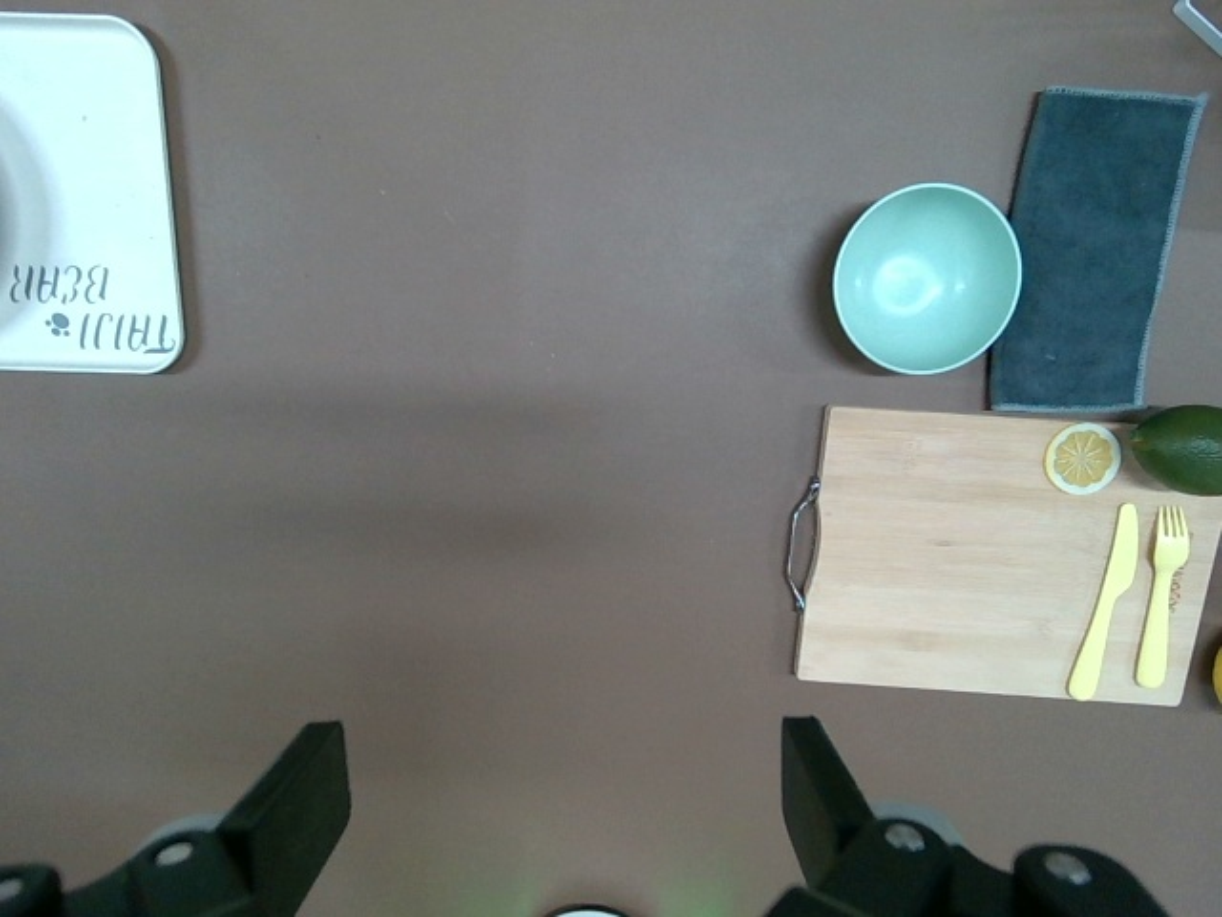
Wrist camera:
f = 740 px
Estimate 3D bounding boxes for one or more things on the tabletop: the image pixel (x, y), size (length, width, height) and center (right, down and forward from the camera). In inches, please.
1. mint green bowl: [928, 277]; [5.2, 5.0, 1.6]; [9.0, -5.2, 21.6] in

